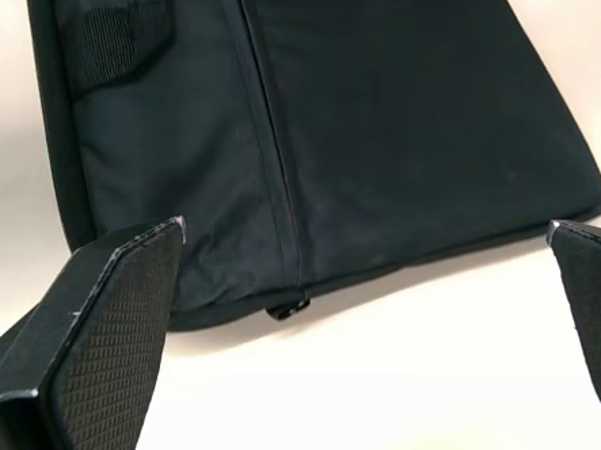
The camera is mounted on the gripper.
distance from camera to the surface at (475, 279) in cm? Around 29.0 cm.
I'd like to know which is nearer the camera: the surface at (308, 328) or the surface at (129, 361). The surface at (129, 361).
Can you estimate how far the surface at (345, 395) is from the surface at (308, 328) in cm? Around 3.5 cm.
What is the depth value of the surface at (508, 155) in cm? Around 28.9 cm.
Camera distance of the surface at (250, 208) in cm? Around 23.4 cm.
